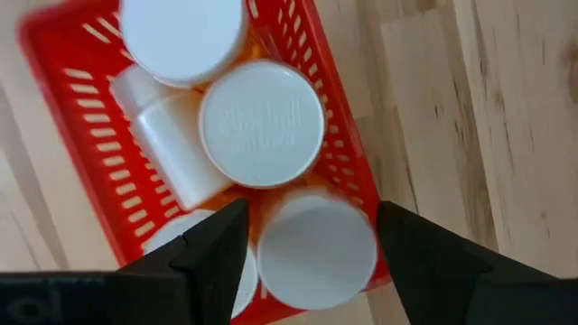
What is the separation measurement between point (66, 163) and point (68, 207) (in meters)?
0.027

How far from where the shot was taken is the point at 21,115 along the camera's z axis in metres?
0.174

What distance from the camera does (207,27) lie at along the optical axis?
4.04 inches

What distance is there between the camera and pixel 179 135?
5.08 inches

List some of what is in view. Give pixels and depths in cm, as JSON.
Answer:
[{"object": "capped bottle", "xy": [315, 250], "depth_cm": 11.0}]

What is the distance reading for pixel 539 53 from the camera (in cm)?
16.8

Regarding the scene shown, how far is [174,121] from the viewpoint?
5.11 inches

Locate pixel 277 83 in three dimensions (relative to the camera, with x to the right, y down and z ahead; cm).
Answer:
(-0.5, -2.9, 10.4)

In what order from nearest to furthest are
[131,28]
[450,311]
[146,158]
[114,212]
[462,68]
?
[450,311], [131,28], [114,212], [146,158], [462,68]

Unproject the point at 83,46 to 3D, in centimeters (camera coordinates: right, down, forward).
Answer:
(-9.0, -5.2, 12.6)

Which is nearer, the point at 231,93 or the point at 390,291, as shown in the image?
the point at 231,93

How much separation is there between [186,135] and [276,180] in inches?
1.96

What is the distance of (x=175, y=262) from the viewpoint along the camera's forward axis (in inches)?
2.42

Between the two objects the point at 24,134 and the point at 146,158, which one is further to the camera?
the point at 24,134

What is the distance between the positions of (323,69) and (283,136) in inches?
1.30

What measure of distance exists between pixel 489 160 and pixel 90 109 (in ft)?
0.704

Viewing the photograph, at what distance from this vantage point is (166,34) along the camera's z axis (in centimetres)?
10.3

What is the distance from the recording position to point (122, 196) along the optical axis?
0.130 meters
